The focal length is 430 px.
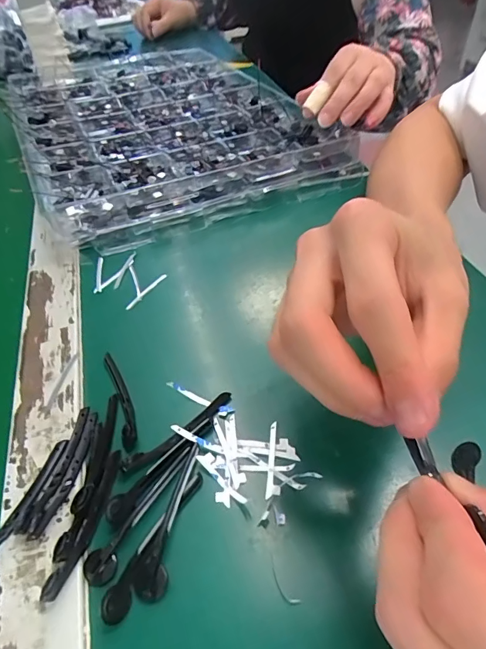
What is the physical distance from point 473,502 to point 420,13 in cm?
70.0

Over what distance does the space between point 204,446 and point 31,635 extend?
0.353 ft

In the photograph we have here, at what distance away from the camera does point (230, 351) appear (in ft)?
0.92

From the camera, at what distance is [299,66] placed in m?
0.84

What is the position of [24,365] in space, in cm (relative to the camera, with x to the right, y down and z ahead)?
(-14.4, 2.8, 27.7)

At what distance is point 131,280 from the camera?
1.100ft

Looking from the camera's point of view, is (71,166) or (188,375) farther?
(71,166)

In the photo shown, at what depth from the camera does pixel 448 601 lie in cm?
9.9

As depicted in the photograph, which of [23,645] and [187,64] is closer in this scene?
[23,645]

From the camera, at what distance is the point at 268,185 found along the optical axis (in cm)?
40.3

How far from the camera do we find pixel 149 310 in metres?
0.32

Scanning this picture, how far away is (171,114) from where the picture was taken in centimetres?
52.5

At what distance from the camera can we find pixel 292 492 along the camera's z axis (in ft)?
0.70

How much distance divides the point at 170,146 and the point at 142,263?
166mm

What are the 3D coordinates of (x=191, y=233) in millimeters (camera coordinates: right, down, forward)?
(-46, -80, 386)

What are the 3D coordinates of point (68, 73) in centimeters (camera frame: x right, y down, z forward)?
(-26.3, -37.5, 65.4)

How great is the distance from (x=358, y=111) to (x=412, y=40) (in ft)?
0.97

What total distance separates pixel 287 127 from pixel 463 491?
439 millimetres

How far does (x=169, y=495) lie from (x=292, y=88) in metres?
0.87

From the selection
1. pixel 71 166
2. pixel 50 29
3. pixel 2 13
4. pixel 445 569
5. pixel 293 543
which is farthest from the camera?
pixel 2 13

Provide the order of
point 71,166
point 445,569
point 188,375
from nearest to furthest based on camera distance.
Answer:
point 445,569 → point 188,375 → point 71,166

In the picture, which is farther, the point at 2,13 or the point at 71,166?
the point at 2,13

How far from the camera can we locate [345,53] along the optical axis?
0.44 m
